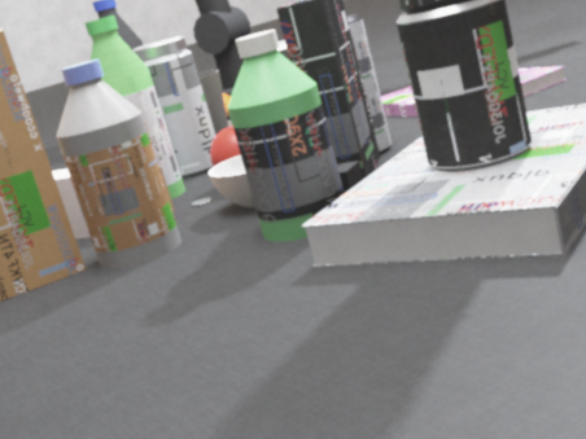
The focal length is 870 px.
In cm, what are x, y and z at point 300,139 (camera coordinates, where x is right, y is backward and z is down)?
(0.5, -63.0, -5.8)

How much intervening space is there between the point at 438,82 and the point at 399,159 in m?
0.110

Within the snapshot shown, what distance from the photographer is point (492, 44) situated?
56.7 centimetres

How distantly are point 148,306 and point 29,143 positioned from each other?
0.617 feet

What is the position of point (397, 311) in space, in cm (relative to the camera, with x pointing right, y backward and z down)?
(5.6, -47.2, 5.0)

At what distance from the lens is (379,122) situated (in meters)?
0.837

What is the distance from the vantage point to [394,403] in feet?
1.239

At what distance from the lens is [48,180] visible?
0.698m

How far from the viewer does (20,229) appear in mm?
694

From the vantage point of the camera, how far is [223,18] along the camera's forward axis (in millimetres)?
1395

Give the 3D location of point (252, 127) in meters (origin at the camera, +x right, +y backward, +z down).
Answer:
(-0.029, -0.629, -0.066)

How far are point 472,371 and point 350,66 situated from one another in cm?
43.6

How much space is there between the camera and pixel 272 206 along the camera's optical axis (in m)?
0.646

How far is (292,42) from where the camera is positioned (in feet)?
2.360

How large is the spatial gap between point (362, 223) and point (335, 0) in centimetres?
28.5

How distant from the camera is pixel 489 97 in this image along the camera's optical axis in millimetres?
573

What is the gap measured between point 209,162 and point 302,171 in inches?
14.26
